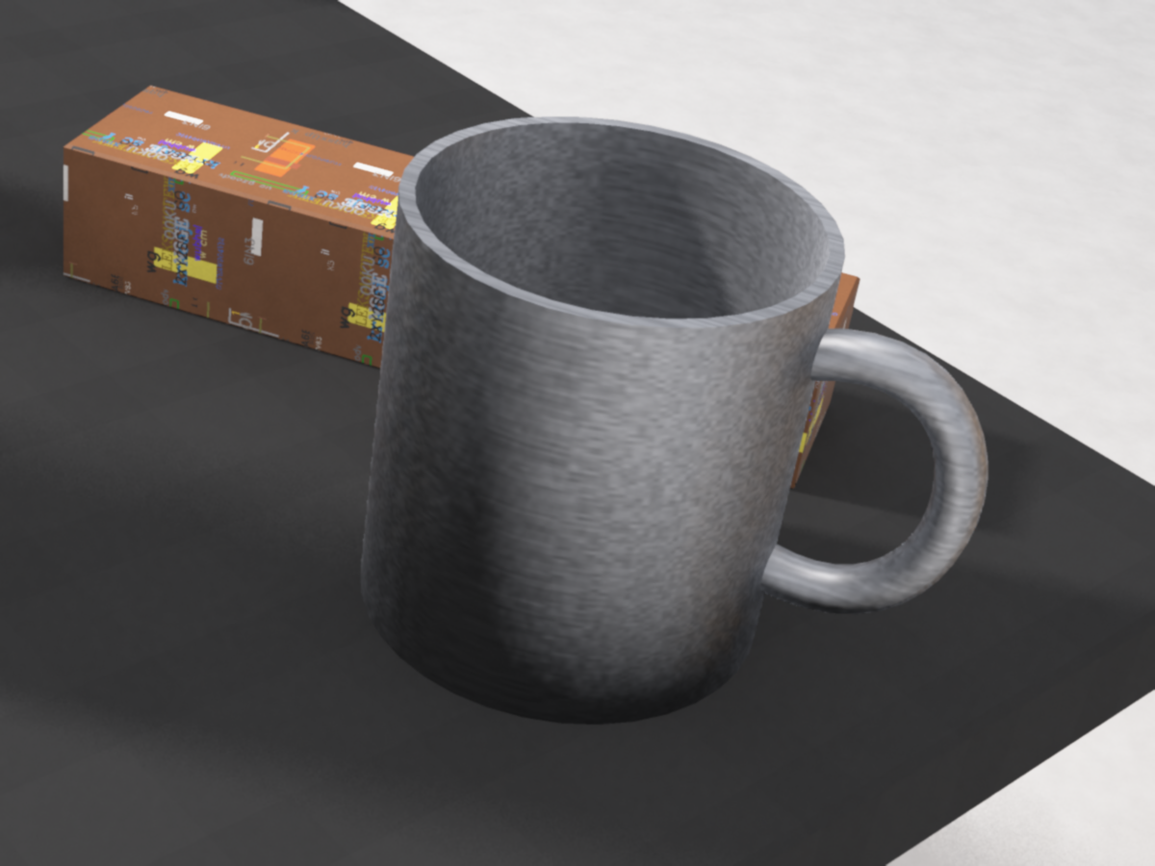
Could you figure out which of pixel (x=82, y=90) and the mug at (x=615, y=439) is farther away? pixel (x=82, y=90)
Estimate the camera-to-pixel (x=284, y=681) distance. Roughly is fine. 38 centimetres
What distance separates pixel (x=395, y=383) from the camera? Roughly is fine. 37 centimetres
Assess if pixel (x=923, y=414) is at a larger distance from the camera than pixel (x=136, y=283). no
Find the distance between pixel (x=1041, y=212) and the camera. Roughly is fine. 278 centimetres
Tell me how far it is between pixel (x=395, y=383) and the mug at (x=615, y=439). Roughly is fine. 5 centimetres
